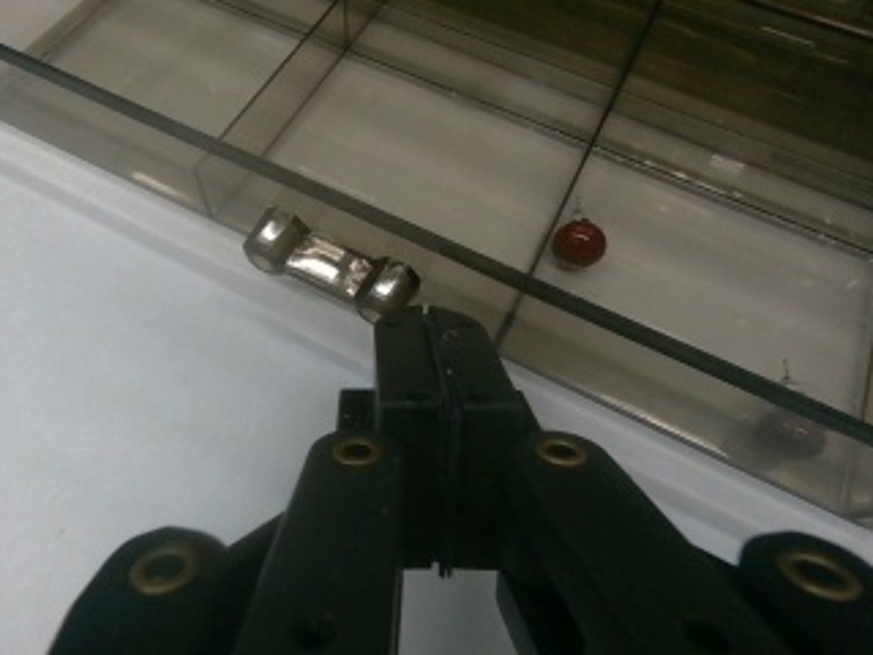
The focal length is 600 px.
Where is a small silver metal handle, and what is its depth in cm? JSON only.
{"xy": [372, 282], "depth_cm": 11.3}
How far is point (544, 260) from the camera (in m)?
0.14
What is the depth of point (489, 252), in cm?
13.6
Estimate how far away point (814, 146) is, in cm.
14.6
